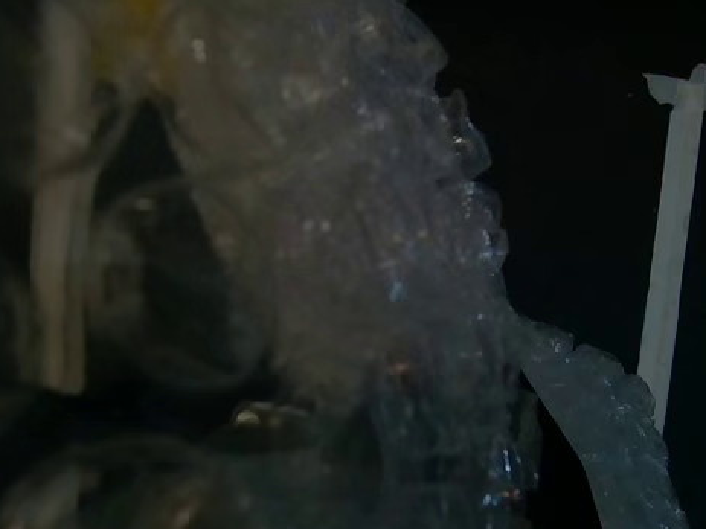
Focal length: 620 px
Guess how far pixel [627, 182] is from the lens. Use cm.
About 59.6 centimetres
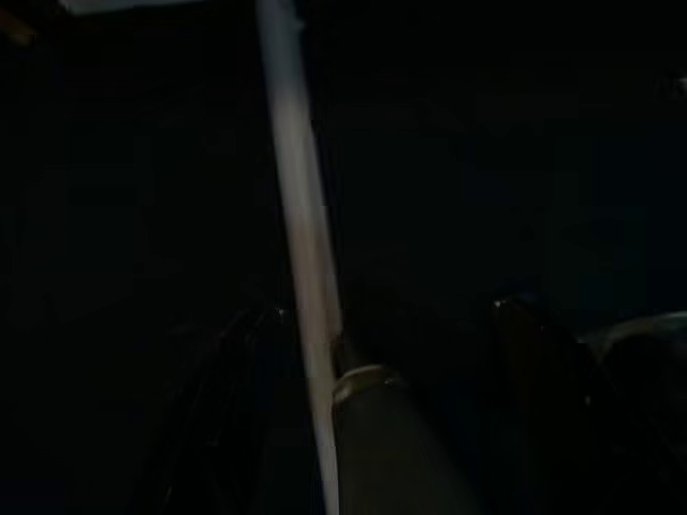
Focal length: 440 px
Guess how far pixel [225, 349] is from the lens. Use cm.
About 8.9 centimetres
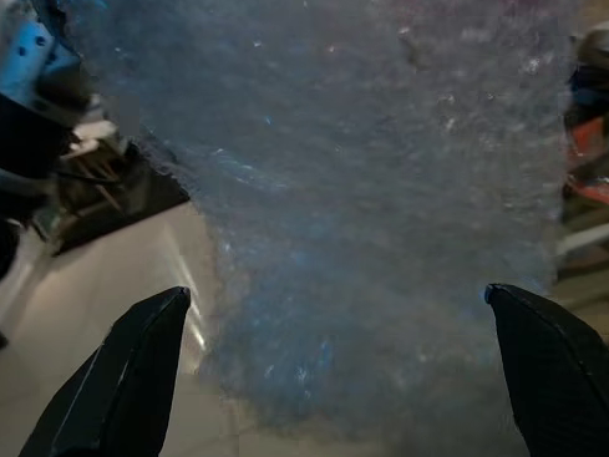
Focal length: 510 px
Guess how far pixel [273, 122] is from the lens. Use cm.
About 13.8 centimetres
